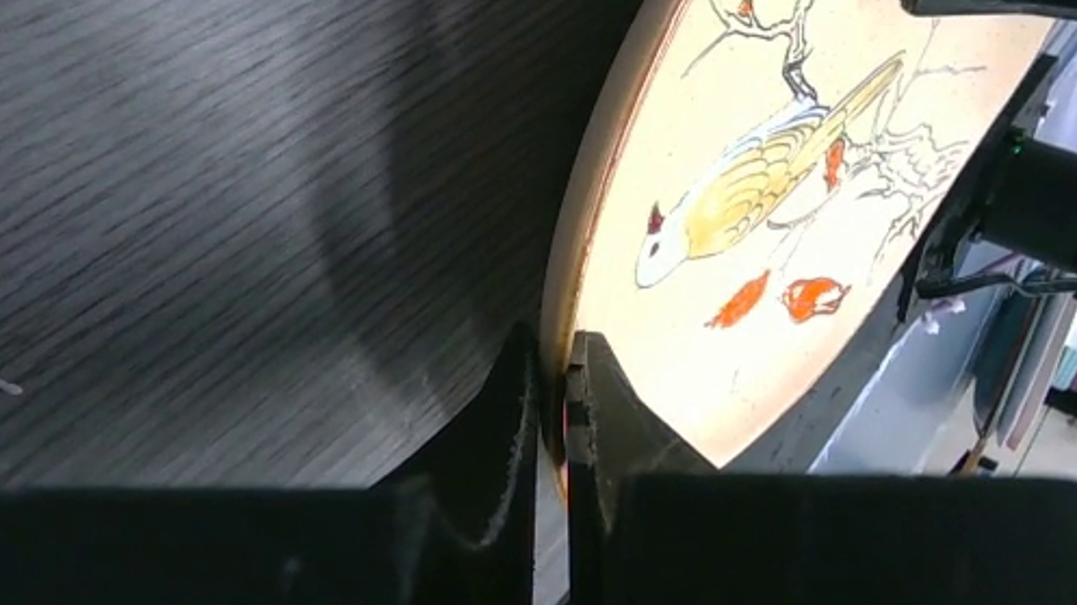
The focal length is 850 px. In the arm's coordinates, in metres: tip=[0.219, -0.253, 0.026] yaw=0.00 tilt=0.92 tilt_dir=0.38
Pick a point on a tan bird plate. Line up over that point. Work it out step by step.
Tan bird plate: pixel (781, 133)
Where the gripper would land: (491, 304)
Error right in the picture ≈ 0.071 m
Error up in the picture ≈ 0.015 m
Picture right, in the arm's axes = (cos(yaw), sin(yaw)) = (cos(0.00), sin(0.00)) = (1.000, 0.000)
Picture up, in the arm's axes = (-sin(yaw), cos(yaw)) = (0.000, 1.000)
Move = error right · picture right + error up · picture up = 0.071 · (1.000, 0.000) + 0.015 · (0.000, 1.000) = (0.071, 0.015) m
Goal = tip + move = (0.219, -0.253) + (0.071, 0.015) = (0.290, -0.238) m
Length of the move = √(0.071² + 0.015²) = 0.073 m
Already lined up (within 0.02 m)? 0.073 ≥ 0.02, so no
